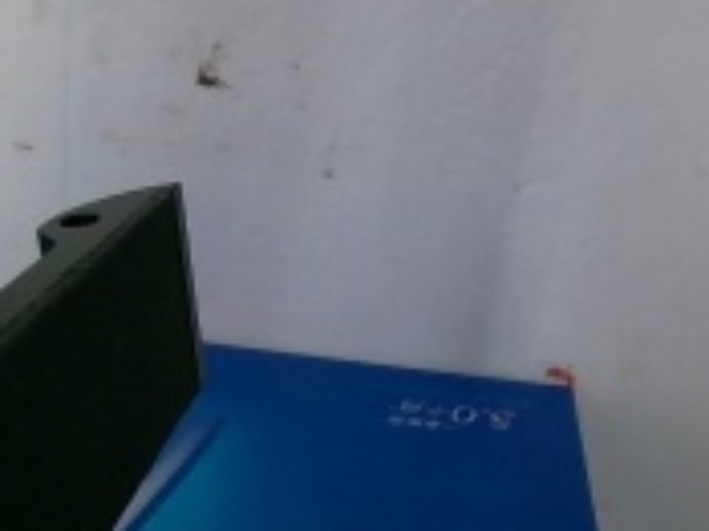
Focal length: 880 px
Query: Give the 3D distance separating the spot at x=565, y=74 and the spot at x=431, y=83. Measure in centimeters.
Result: 3.8cm
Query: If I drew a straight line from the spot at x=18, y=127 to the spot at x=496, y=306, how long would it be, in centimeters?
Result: 14.8cm
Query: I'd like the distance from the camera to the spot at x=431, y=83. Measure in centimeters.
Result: 24.8cm
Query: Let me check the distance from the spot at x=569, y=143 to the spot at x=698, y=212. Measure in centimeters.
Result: 4.4cm
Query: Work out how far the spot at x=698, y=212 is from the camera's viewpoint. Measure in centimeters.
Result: 24.6cm
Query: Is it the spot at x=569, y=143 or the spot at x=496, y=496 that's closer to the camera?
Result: The spot at x=496, y=496
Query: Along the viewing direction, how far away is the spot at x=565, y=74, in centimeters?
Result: 24.1cm
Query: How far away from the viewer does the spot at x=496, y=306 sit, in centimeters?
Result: 26.3cm
